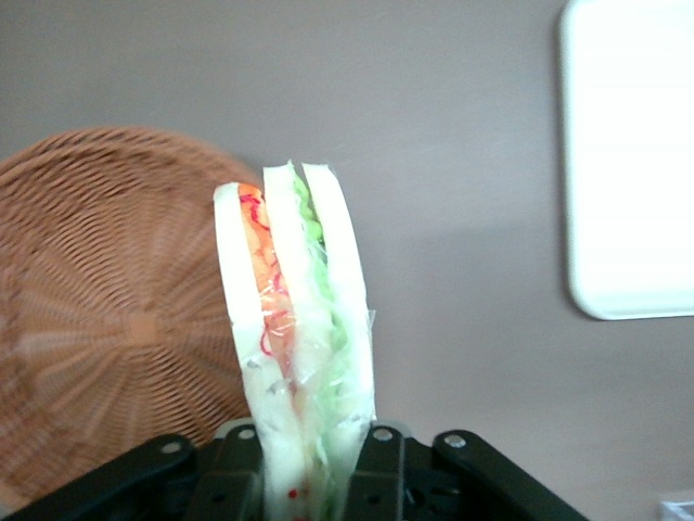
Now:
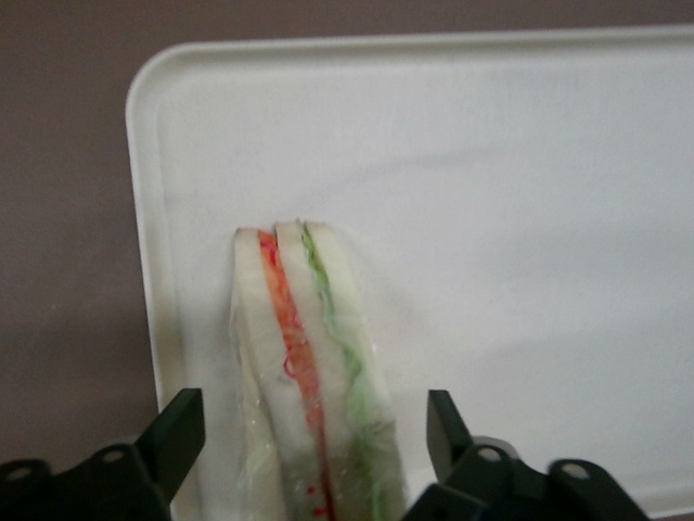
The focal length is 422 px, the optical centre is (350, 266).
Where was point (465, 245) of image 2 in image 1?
out of view
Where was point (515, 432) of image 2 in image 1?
out of view
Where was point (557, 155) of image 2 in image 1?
out of view
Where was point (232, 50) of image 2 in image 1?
out of view
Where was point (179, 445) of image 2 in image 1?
on the gripper
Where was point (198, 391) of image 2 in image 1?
on the gripper
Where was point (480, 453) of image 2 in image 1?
on the gripper
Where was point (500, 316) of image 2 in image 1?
out of view
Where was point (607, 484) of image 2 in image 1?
on the gripper
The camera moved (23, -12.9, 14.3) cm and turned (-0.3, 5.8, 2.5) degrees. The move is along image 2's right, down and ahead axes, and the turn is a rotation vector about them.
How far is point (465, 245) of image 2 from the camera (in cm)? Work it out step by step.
Match in image 1: out of view, so can't triangulate
Depth ≈ 22.8 cm
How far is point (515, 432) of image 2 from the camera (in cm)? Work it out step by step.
Match in image 1: out of view, so can't triangulate
Depth ≈ 23.6 cm
